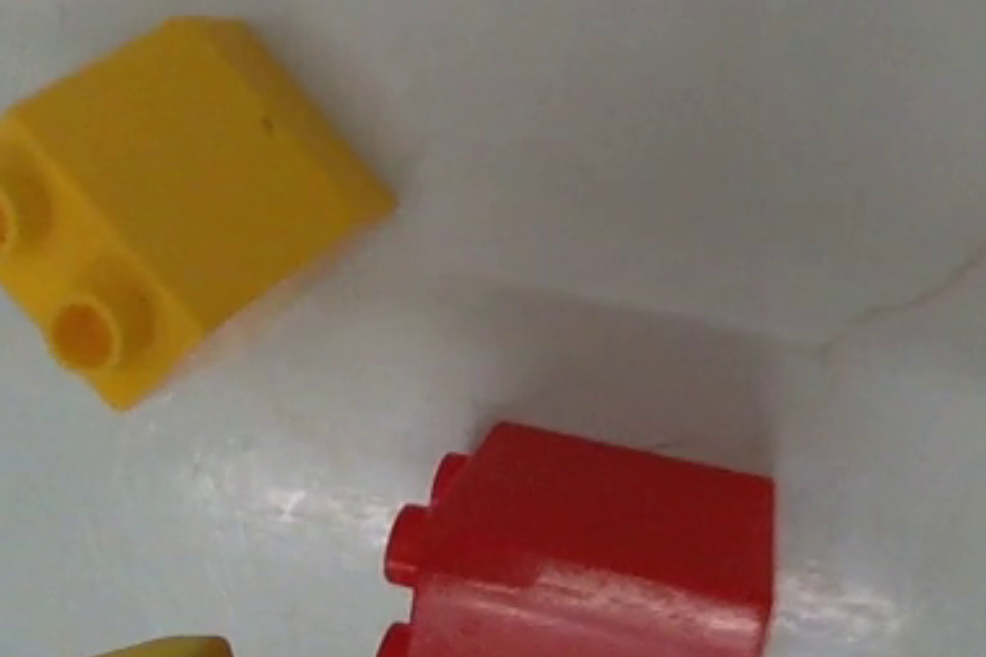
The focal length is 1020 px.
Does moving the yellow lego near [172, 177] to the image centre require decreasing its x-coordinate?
No

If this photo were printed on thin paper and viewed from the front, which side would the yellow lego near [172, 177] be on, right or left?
Left

